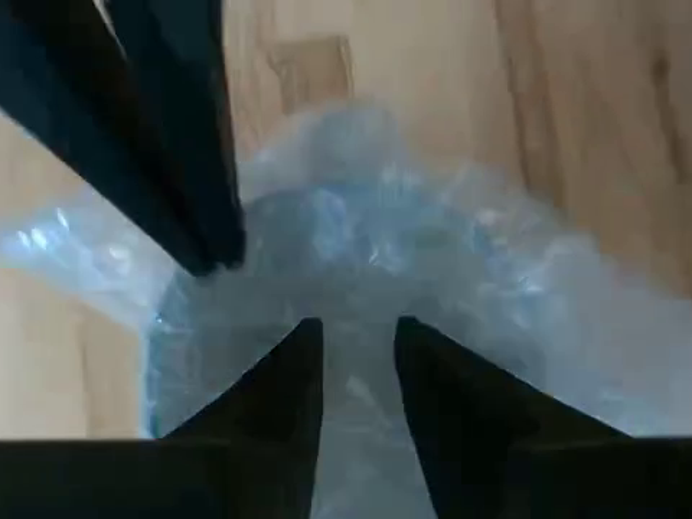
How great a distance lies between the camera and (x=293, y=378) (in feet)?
0.238

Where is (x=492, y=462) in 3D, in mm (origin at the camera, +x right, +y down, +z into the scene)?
(19, 27, 63)

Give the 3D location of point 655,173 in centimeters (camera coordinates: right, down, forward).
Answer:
(13.7, -3.8, 21.4)

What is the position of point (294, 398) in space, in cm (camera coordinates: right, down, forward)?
(-0.7, 2.0, 6.7)

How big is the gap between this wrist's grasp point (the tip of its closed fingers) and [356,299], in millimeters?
95

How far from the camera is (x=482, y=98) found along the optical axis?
8.49 inches

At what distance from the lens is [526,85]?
0.711 feet

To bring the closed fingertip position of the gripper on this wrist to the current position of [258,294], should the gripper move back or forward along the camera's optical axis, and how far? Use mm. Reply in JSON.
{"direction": "forward", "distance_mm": 93}

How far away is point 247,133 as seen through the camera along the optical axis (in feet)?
0.693

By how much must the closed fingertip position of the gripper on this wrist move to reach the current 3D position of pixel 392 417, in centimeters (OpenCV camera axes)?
(1.5, 4.7, 8.8)

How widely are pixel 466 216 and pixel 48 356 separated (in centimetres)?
19.4

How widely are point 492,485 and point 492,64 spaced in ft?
0.659

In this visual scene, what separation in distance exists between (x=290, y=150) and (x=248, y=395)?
0.527 ft

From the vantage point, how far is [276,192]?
0.684 ft

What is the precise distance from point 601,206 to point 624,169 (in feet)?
0.067

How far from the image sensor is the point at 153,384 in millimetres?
197

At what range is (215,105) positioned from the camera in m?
0.072

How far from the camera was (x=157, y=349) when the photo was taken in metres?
0.199

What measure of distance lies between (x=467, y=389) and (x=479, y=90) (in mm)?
179

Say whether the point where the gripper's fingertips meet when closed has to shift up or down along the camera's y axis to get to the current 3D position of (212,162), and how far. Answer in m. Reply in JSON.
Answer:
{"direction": "up", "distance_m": 0.035}

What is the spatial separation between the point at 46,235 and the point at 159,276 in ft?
0.182

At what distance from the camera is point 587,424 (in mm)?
64
